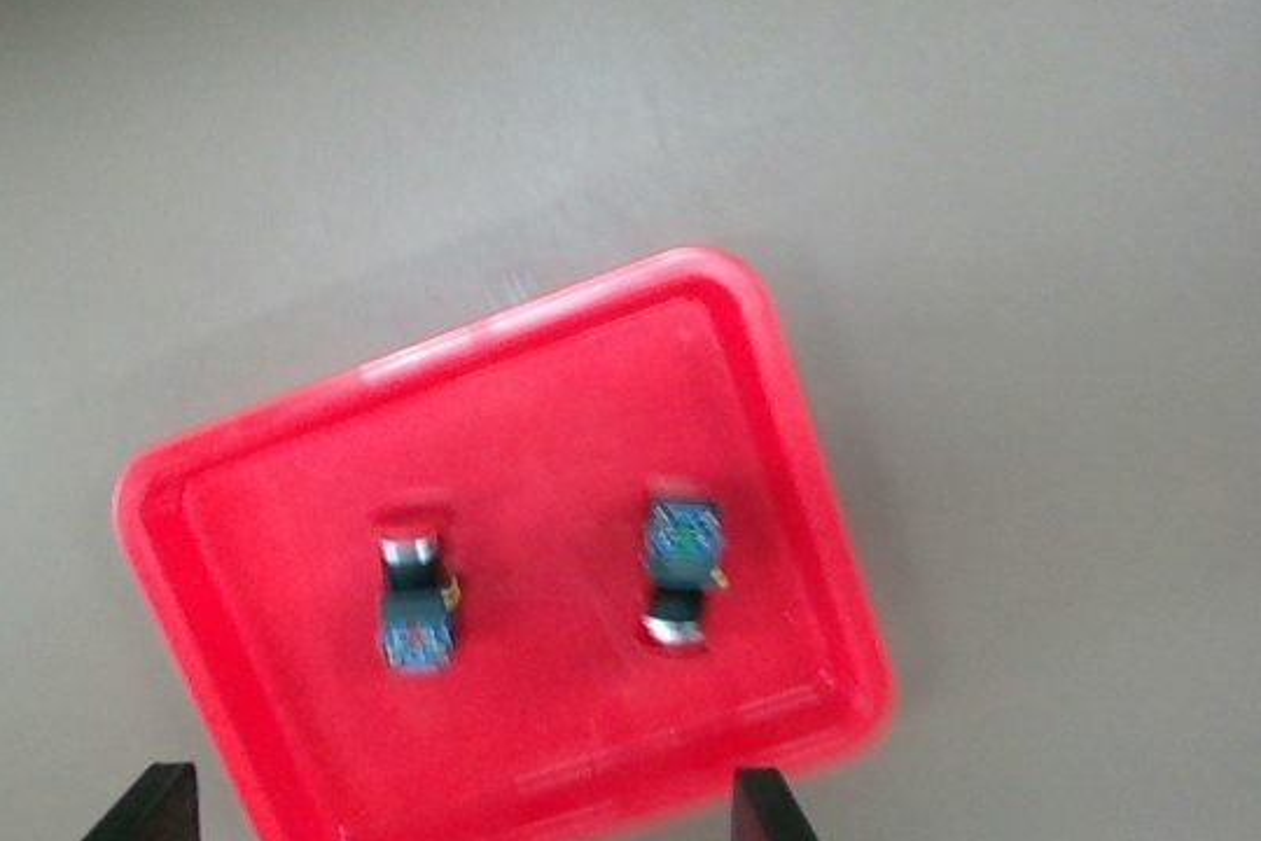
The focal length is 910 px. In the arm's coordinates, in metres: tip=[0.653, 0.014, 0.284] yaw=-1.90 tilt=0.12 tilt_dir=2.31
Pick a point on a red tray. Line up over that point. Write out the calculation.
Red tray: at (531, 424)
Going straight down, the gripper lands at: (538, 455)
Error right in the picture ≈ -0.003 m
Error up in the picture ≈ 0.016 m
Picture right, in the arm's axes = (cos(yaw), sin(yaw)) = (cos(-1.90), sin(-1.90)) = (-0.323, -0.946)
Picture up, in the arm's axes = (-sin(yaw), cos(yaw)) = (0.946, -0.323)
Move = error right × picture right + error up × picture up = -0.003 × (-0.323, -0.946) + 0.016 × (0.946, -0.323) = (0.016, -0.002) m
Target = tip + move = (0.653, 0.014) + (0.016, -0.002) = (0.669, 0.012) m
Length of the move = √(0.016² + (-0.002)²) = 0.016 m
Lined up to begin with (within 0.02 m)? 0.016 < 0.02, so yes
